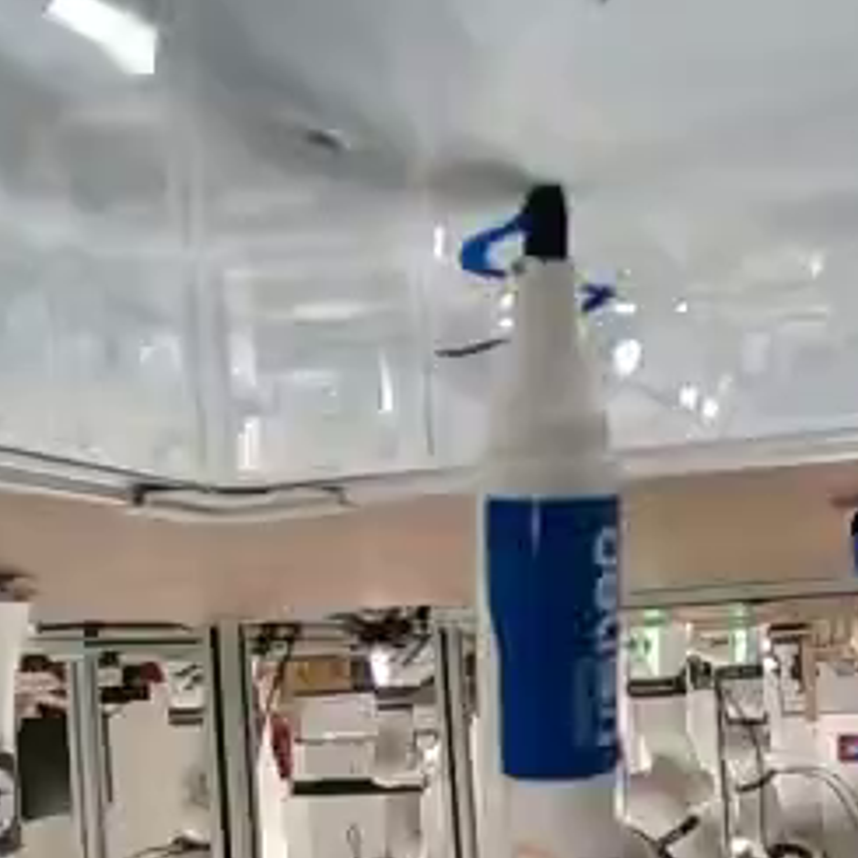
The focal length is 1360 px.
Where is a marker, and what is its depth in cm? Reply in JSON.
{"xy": [548, 516], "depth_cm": 12.9}
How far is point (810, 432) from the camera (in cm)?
30.9
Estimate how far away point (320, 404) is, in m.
0.245
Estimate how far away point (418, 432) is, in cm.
28.1
